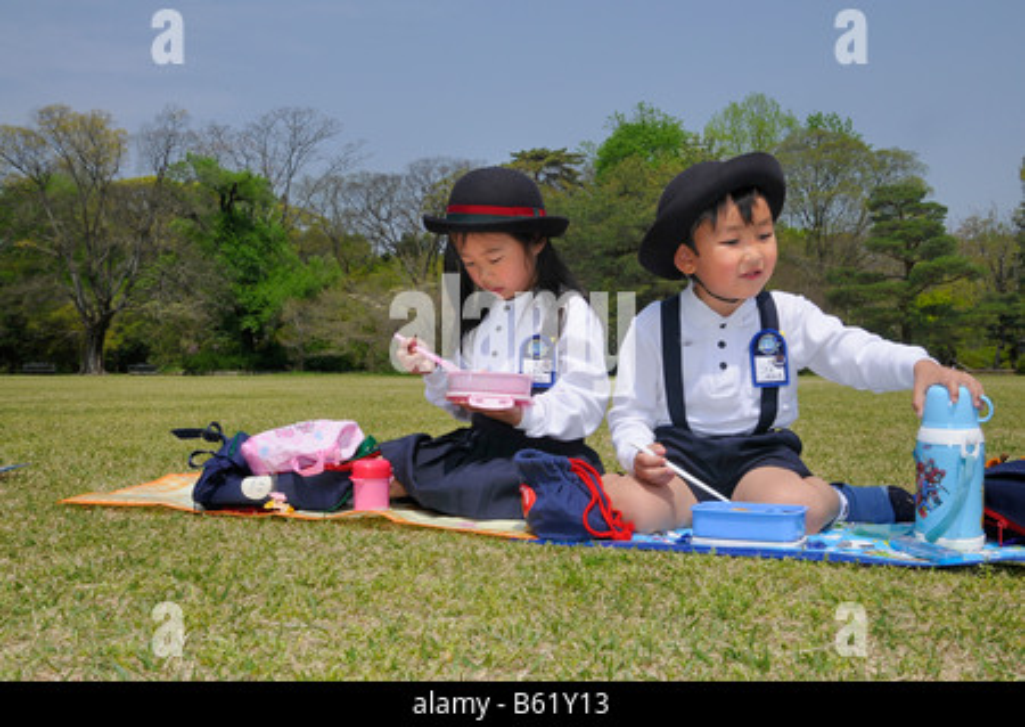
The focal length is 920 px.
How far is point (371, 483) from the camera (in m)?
4.137
